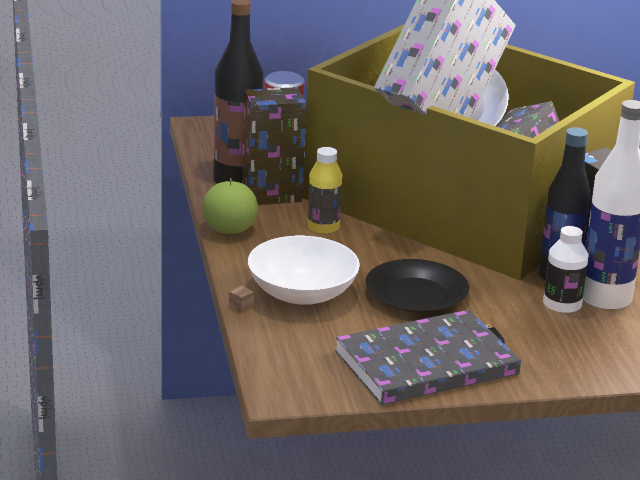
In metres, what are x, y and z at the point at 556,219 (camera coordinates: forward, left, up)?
(2.411, -0.339, 0.029)

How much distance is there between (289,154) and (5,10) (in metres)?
2.648

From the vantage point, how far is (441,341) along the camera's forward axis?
88.97 inches

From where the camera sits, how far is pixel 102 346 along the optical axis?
11.163 ft

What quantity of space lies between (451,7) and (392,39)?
28.3 centimetres

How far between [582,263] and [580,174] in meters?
0.130

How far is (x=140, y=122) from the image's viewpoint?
14.335 ft

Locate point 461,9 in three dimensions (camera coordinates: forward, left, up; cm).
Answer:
(245.4, -20.6, 33.6)

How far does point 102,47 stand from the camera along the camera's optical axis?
481.2 cm

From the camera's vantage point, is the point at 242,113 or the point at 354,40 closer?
the point at 242,113

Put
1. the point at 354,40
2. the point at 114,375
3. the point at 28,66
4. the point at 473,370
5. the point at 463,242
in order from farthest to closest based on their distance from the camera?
the point at 114,375 > the point at 354,40 > the point at 463,242 > the point at 28,66 > the point at 473,370

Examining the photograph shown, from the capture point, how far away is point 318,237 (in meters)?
2.449

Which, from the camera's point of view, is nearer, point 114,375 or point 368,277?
point 368,277

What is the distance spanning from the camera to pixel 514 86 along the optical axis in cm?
269.3

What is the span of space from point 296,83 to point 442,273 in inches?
19.30

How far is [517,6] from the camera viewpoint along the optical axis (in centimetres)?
298.5

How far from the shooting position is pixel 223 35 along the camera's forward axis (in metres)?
2.910
